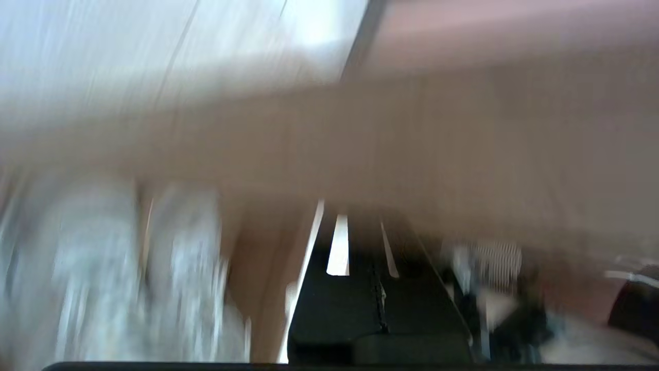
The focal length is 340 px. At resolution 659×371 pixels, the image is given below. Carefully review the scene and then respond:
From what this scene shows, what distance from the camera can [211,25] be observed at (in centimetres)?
34.7

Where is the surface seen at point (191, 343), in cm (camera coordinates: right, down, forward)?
(-14.7, 16.3, 35.1)

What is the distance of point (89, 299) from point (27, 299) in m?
0.04

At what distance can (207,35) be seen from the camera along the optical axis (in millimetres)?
348

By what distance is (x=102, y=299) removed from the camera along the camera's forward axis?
27.1 cm

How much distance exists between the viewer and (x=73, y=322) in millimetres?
252

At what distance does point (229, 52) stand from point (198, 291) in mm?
263

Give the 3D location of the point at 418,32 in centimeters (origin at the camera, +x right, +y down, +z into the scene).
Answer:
(14.5, -25.7, 54.5)

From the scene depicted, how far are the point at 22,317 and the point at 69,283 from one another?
32 millimetres

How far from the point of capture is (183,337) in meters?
0.34

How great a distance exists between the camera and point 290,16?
43.5 cm

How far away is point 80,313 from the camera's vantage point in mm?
256

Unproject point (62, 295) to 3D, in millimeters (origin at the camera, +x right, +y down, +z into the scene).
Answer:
(-200, 79, 246)

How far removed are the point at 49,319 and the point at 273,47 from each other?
35.7cm

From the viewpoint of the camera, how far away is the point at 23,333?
9.26 inches

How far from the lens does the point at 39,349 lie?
23.9cm

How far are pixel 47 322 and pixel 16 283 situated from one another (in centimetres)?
3.5

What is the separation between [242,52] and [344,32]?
0.23 metres
